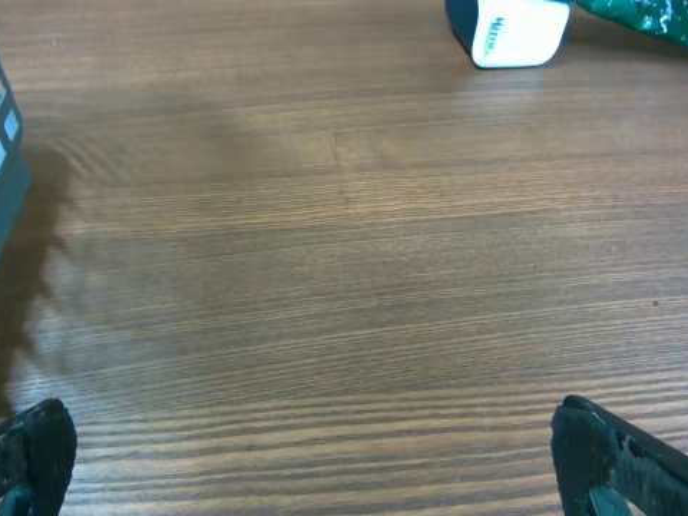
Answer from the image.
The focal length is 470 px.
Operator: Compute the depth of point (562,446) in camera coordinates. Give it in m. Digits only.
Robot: 0.092
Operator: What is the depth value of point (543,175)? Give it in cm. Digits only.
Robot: 36.3
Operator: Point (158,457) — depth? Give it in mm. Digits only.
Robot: 212
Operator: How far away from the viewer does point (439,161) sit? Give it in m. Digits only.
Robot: 0.365
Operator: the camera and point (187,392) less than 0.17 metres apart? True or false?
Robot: False.
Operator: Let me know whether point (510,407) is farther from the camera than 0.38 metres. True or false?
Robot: False.
